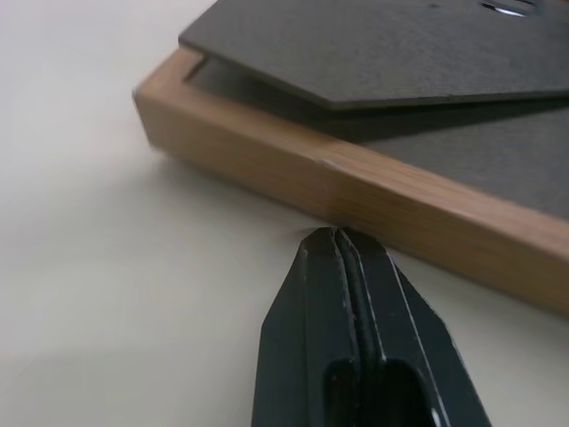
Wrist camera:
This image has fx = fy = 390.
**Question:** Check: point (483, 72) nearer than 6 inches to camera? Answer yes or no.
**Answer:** Yes.

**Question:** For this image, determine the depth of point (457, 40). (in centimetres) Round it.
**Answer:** 10 centimetres.

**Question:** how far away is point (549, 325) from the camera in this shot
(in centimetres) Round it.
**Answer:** 9 centimetres.

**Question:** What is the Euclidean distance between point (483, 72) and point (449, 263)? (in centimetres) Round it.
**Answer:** 5 centimetres.

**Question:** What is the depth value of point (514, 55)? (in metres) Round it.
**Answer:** 0.11 metres.

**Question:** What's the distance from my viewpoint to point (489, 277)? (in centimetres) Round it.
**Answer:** 9 centimetres.

